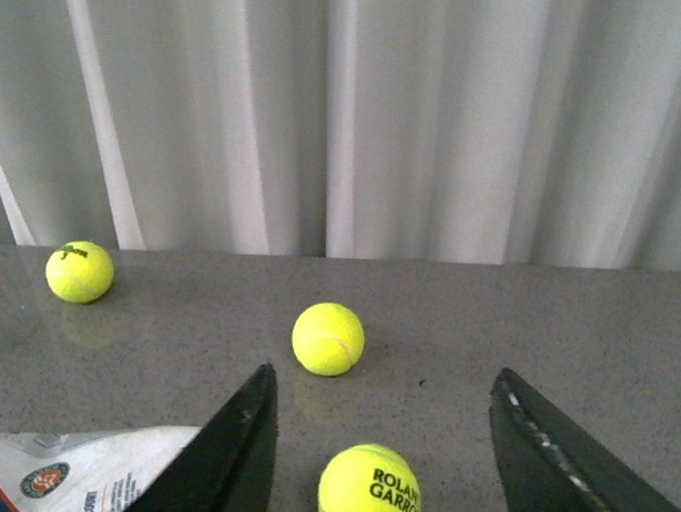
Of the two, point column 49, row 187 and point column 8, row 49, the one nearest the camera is point column 8, row 49.
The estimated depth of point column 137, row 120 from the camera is 61 cm.
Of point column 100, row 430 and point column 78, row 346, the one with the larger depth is point column 78, row 346.
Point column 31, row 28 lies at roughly 58 cm from the camera.
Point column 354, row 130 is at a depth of 60 cm.
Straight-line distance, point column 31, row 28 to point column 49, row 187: 20 cm.
